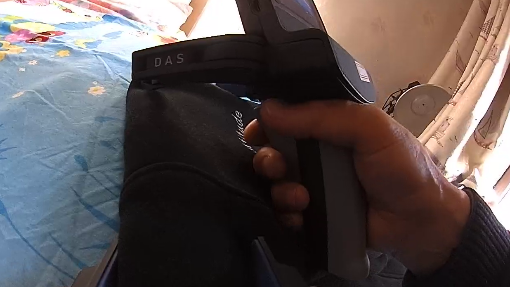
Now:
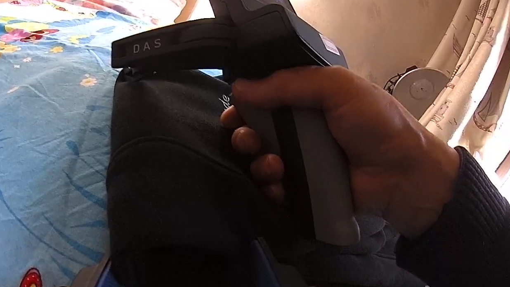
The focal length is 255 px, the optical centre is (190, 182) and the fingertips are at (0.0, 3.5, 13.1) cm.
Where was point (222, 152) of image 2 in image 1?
[239, 176]
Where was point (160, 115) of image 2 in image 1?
[176, 131]
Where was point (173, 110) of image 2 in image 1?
[189, 128]
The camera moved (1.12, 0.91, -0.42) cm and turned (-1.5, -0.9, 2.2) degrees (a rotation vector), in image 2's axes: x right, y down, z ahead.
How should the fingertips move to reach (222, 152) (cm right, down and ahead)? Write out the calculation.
Match in image 1: (239, 176)
Lens distortion: small
Without the rotation = (239, 176) rotated by (1.5, 0.9, -2.2) degrees = (243, 167)
Parallax in x = 243 - 222 = 21 px
Pixels from centre = 243 - 190 = 53 px
Depth = (focal length * move right - pixels from centre * move ahead) / parallax = (255 * 1.12 - 53 * (-0.42)) / 21 = (285.6 - (-22.26)) / 21 = 307.86 / 21 = 14.7 cm
Right of the camera = (x - centre x) * depth / focal length = (222 - 190) * 14.7 / 255 = 1.8 cm
Down from the camera = (y - centre y) * depth / focal length = (152 - 182) * 14.7 / 255 = -1.7 cm
Offset = (right, down, depth) - fingertips = (1.8, -1.7, 14.7) - (0.0, 3.5, 13.1) = (1.8, -5.2, 1.6) cm
Would the fingertips close on that exact spot? no
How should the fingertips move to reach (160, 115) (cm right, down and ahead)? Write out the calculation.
Match in image 1: (176, 131)
Lens distortion: too large to triangulate
Depth by eye ≈ 15.3 cm
Right of the camera ≈ -1.9 cm
Down from the camera ≈ -4.2 cm
Offset = (right, down, depth) - fingertips = (-1.9, -4.2, 15.3) - (0.0, 3.5, 13.1) = (-1.9, -7.7, 2.2) cm
Would the fingertips close on that exact spot? no
